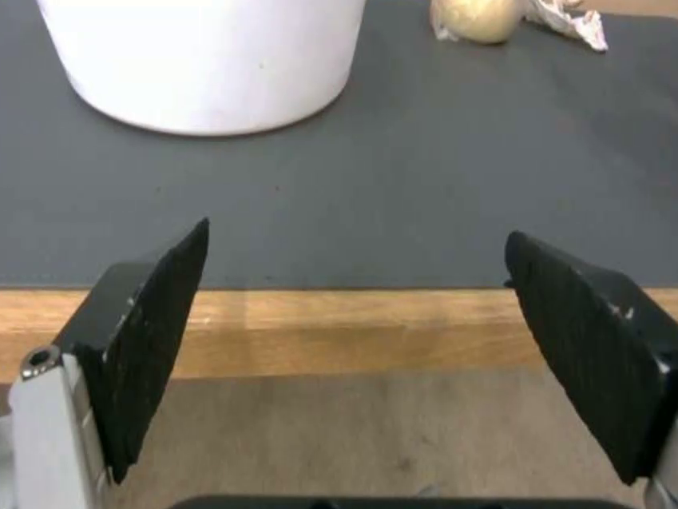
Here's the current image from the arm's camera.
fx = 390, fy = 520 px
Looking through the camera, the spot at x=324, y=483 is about 35 inches away.
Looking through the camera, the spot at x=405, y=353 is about 6 inches away.
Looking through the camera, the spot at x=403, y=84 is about 11 inches away.
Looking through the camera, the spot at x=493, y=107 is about 11 inches away.
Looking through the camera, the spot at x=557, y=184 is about 9 inches away.
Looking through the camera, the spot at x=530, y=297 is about 5 inches away.
